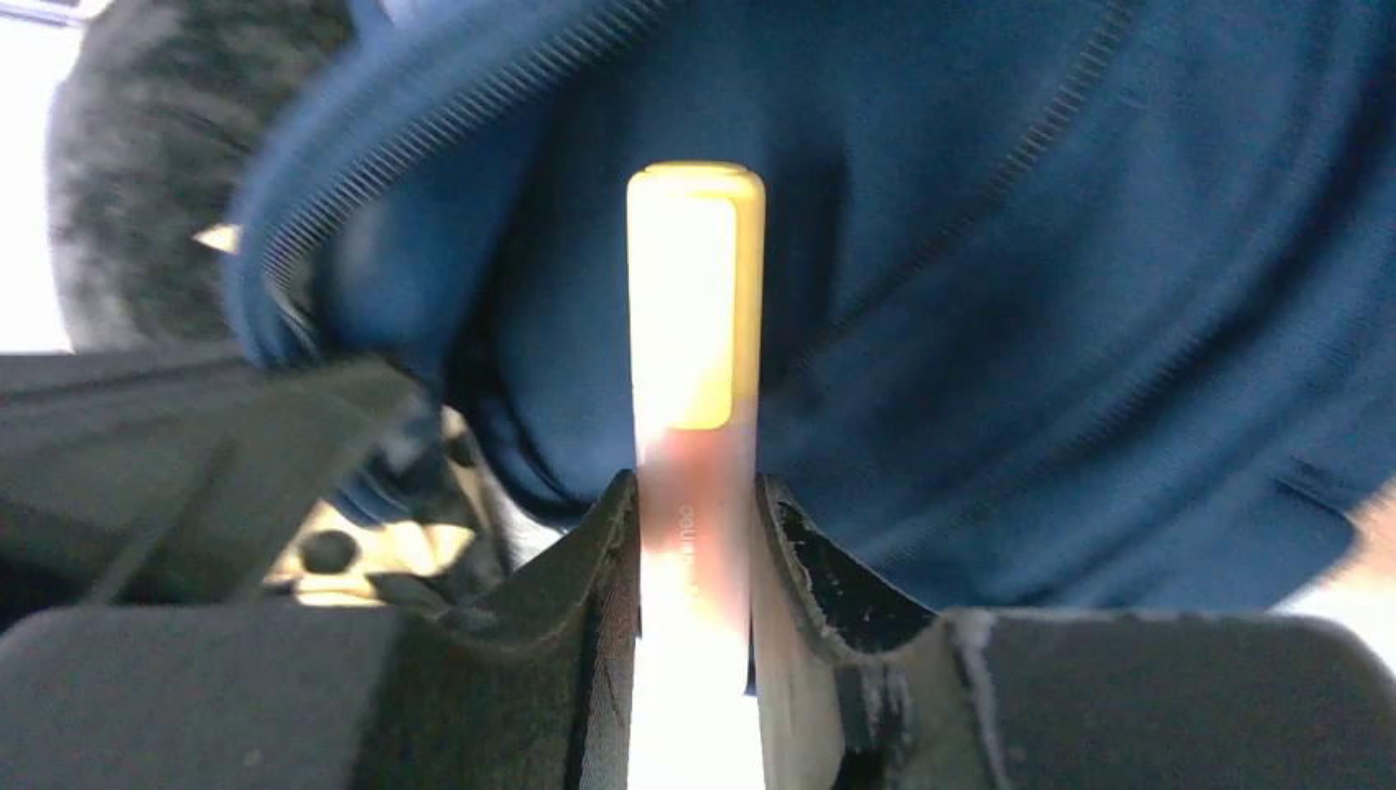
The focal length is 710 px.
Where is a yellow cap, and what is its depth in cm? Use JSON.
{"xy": [695, 297], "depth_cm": 12.5}
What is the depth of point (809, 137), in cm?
16.7
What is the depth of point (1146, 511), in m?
0.166
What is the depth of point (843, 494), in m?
0.195
